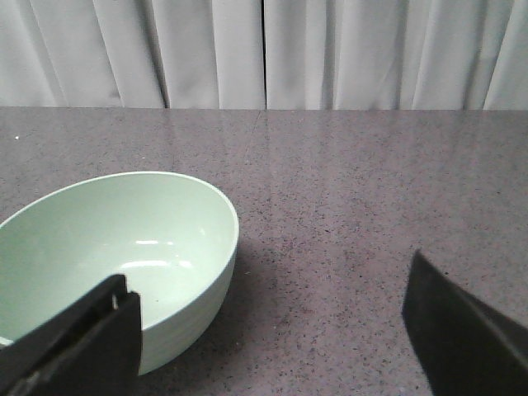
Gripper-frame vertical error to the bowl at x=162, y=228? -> Down 11.2 cm.
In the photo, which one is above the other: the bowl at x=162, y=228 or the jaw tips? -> The bowl at x=162, y=228.
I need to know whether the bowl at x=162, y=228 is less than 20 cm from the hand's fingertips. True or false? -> False.
